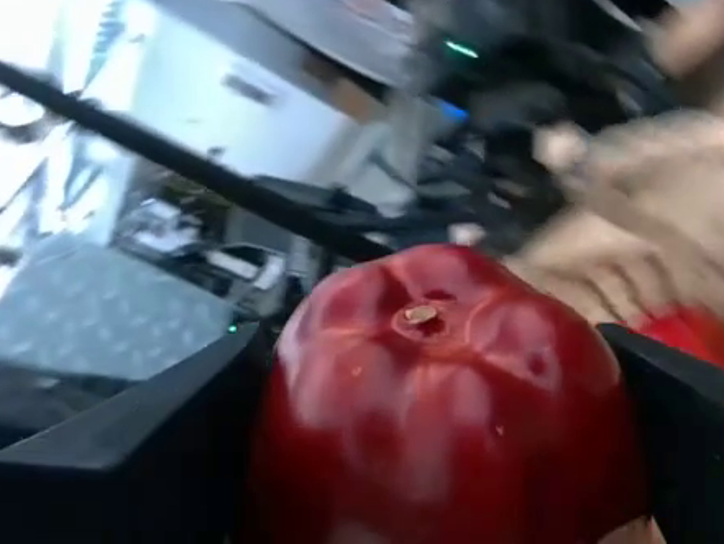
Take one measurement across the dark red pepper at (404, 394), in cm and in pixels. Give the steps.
Actual size ≈ 5.8 cm
Opposite edges: (268, 394), (626, 394)
Size in pixels = 626 - 268 = 358 px
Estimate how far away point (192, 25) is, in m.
4.61
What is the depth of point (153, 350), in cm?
223.2
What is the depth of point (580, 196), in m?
0.49
